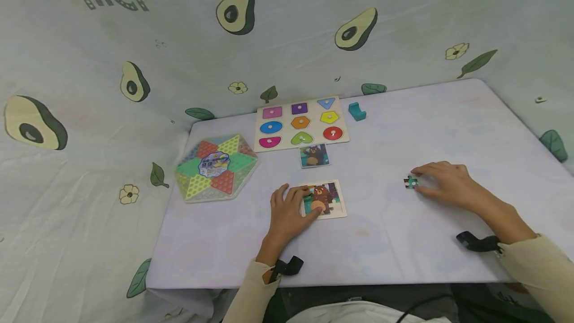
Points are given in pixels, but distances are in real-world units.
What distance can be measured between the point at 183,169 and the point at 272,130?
1.051 feet

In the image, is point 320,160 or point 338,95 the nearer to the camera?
point 320,160

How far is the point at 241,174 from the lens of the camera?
604 mm

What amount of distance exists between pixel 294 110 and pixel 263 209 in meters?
0.395

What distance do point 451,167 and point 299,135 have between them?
390 millimetres

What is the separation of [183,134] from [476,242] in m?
0.865

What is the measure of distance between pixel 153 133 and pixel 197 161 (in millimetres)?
155

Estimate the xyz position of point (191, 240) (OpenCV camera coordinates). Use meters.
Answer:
(-0.248, 0.228, 0.538)

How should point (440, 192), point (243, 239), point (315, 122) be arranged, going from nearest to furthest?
point (440, 192)
point (243, 239)
point (315, 122)

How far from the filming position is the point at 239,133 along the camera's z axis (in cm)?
70.1

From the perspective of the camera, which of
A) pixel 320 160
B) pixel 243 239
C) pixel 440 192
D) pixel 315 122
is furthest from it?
pixel 315 122

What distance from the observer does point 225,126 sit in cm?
74.2

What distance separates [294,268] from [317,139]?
39.0cm

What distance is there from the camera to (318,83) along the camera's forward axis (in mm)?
656

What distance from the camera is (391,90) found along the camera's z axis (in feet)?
2.269

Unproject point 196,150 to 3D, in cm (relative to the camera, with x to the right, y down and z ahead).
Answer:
(-30.4, -4.1, 69.1)

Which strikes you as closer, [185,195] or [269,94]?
[185,195]

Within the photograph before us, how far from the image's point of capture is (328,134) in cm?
63.2

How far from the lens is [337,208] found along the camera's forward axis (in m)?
0.504

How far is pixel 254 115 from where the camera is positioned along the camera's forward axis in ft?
2.467

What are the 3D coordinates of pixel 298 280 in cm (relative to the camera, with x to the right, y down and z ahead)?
(2.7, 28.2, 44.0)

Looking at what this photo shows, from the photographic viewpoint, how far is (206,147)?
689 mm
